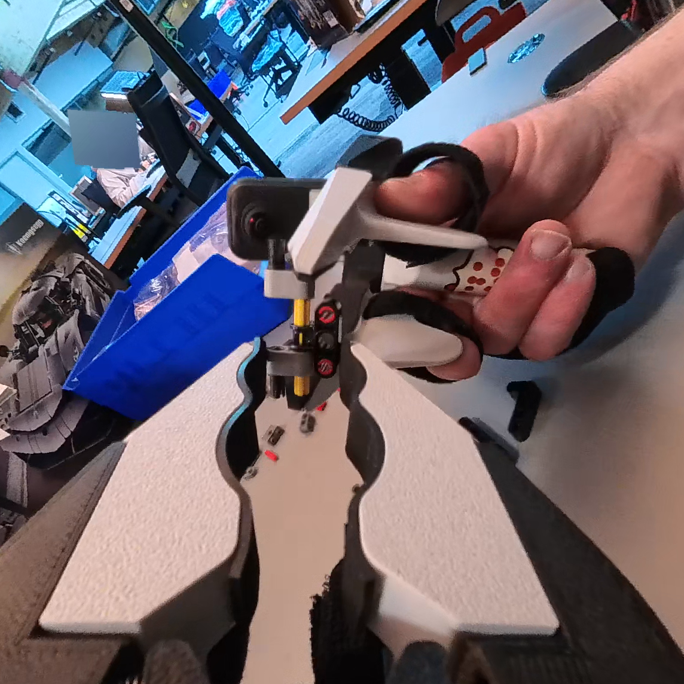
Q: How far does the camera sit from the small lego assembly at (311, 330) (centimeters)? Number only.
A: 14.6
Q: Quick one: depth of the spot at pixel (573, 430) (centimeters)? Number only.
A: 22.8
Q: What's the distance to the blue bin at (174, 338) from the camera position (centimeters)? Number only.
A: 50.4
Q: Estimate how far the blue bin at (174, 338) lies from the small lego assembly at (311, 330) in the physical scene. Give it in centimeters. Number only.
A: 39.7
Q: Quick one: depth of the spot at pixel (241, 430) (centimeters)? Number only.
A: 9.8
Q: How far apart are the spot at pixel (113, 623) and the spot at pixel (241, 430) in real space, point to point (centimeters)? Number only.
A: 4.6
